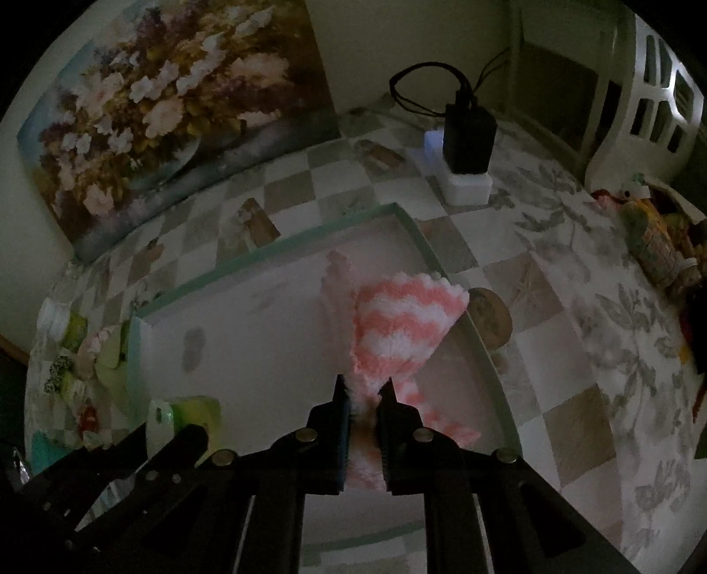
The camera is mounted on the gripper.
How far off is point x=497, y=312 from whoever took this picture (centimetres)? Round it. 20 cm
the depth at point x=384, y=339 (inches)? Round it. 4 in
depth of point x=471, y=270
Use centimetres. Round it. 22 cm
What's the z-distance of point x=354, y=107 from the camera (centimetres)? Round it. 39 cm
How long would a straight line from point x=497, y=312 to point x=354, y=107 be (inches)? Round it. 17 in
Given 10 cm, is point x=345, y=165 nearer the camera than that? no
